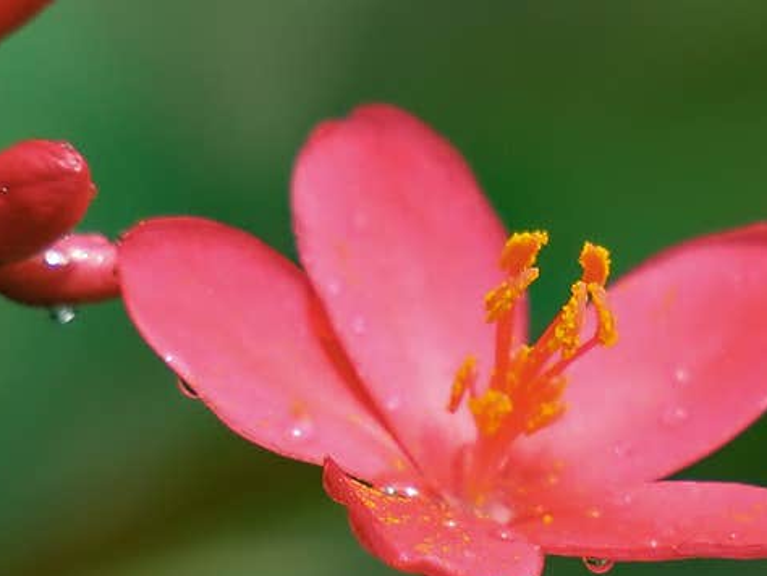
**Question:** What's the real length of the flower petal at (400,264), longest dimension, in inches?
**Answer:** 0.5 inches.

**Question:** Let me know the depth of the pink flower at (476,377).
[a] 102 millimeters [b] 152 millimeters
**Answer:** a

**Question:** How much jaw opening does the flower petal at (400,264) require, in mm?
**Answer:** 7 millimeters.

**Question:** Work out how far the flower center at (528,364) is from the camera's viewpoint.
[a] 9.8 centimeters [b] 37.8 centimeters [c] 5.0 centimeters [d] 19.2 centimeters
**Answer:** a

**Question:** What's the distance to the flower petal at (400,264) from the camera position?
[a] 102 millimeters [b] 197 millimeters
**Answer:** a

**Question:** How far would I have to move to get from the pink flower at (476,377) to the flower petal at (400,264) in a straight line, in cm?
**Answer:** 0.5 centimeters.

